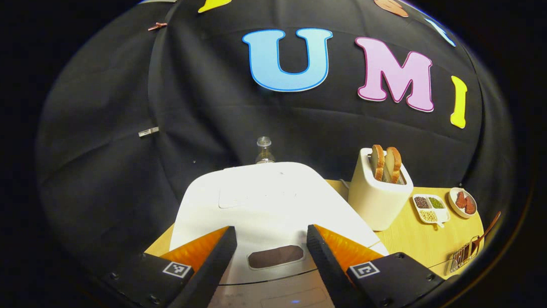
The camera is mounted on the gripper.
Q1. Depth to the point at column 381, row 217, please. I need it in centimetres. Reply in plain English.
A1. That's 29.0 centimetres.

Q2. Is the distance from the camera to the point at column 140, row 196 greater than the distance to the point at column 302, row 68?
A2. Yes

Q3. The point at column 342, row 53 or the point at column 327, row 161, which one's closer? Reply in plain English.
A3. Closer: the point at column 342, row 53

